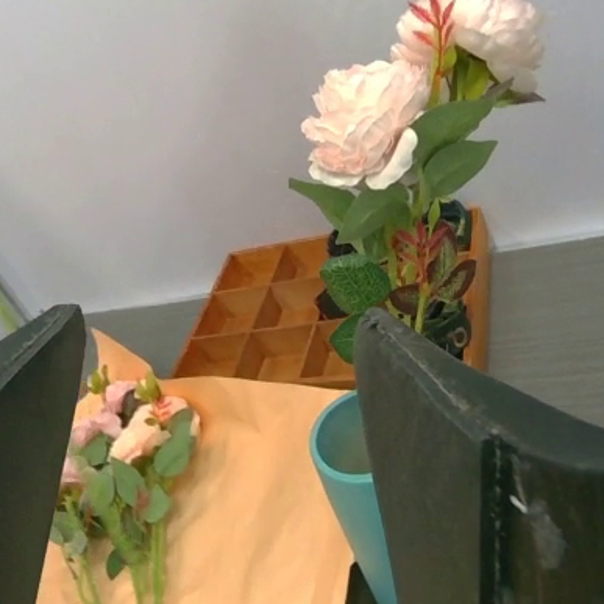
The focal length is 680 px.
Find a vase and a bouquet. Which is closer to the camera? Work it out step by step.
Vase: at (339, 453), depth: about 40.2 cm
Bouquet: at (403, 105), depth: about 30.4 cm
Depths: 30.4 < 40.2
Closer to the camera: bouquet
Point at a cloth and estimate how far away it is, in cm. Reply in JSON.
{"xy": [256, 539], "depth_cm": 59.6}
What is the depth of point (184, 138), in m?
0.862
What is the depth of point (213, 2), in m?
0.743
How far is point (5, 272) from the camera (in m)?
1.134
